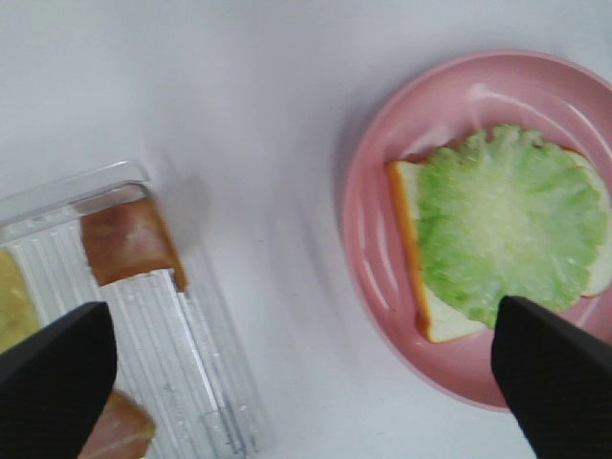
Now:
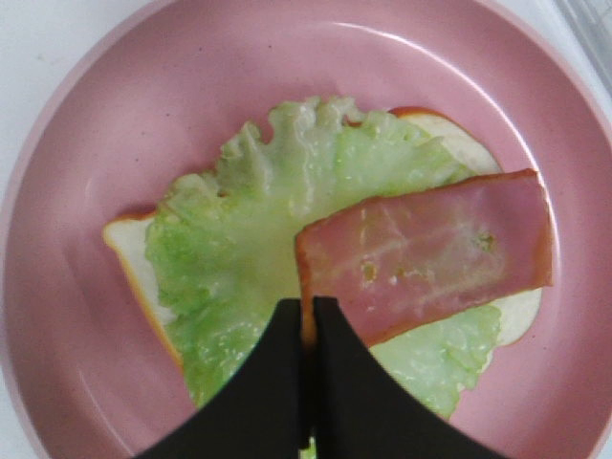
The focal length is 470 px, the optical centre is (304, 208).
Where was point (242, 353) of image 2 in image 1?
[449, 247]
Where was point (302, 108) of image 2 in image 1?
[513, 130]
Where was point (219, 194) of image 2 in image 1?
[459, 162]
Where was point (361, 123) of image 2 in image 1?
[541, 147]
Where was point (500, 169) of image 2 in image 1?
[609, 195]
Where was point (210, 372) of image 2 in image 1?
[431, 252]
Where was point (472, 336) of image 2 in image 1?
[572, 282]
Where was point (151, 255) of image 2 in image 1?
[416, 183]
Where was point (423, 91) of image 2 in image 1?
[575, 140]
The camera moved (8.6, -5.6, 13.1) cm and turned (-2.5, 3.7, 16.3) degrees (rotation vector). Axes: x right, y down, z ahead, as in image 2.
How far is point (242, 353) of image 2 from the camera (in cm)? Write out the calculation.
In image 1: (449, 247)
Lens distortion: small
Without the rotation = (449, 247) rotated by (2.5, -3.7, -16.3) degrees = (419, 189)
Parallax in x = 419 − 242 = 177 px
Pixels from centre = 419 − 304 = 115 px
Depth = (focal length × move right − pixels from centre × move ahead) ÷ parallax = (470 × 8.6 − 115 × 13.1) ÷ 177 = (4042 − 1506.5) ÷ 177 = 2535.5 ÷ 177 = 14.3 cm
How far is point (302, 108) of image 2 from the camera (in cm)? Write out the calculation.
In image 1: (513, 130)
Lens distortion: small
Without the rotation = (513, 130) rotated by (2.5, -3.7, -16.3) degrees = (448, 60)
Parallax in x = 448 − 302 = 146 px
Pixels from centre = 448 − 304 = 144 px
Depth = (focal length × move right − pixels from centre × move ahead) ÷ parallax = (470 × 8.6 − 144 × 13.1) ÷ 146 = (4042 − 1886.4) ÷ 146 = 2155.6 ÷ 146 = 14.8 cm
